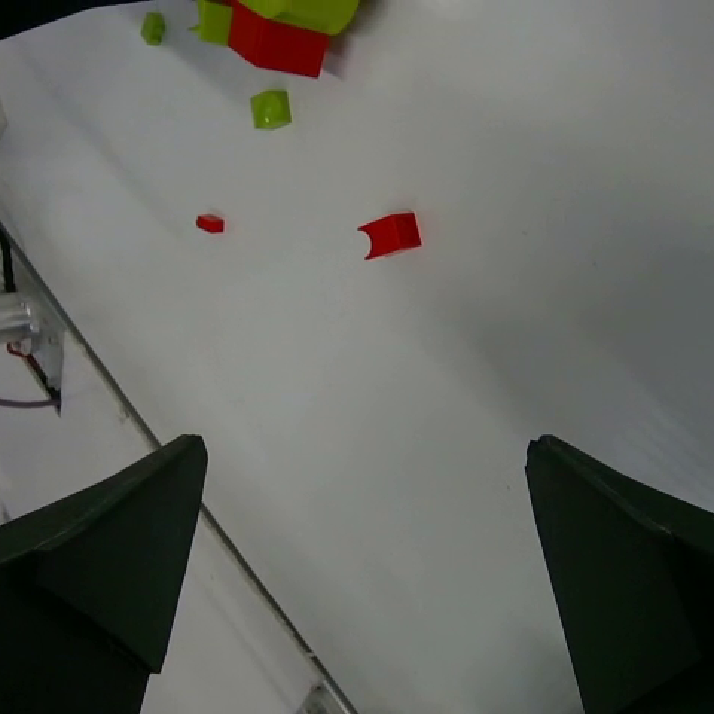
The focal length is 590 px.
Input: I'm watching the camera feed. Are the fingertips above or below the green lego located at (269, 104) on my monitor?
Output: The fingertips appear below the green lego located at (269, 104) in the picture.
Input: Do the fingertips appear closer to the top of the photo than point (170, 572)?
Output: Yes.
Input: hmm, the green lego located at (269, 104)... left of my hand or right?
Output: To bring the tool in line with the green lego located at (269, 104), nudge it left.
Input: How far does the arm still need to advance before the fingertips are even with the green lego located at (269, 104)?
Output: The along-axis distance from the fingertips to the green lego located at (269, 104) works out to 8.6 in.
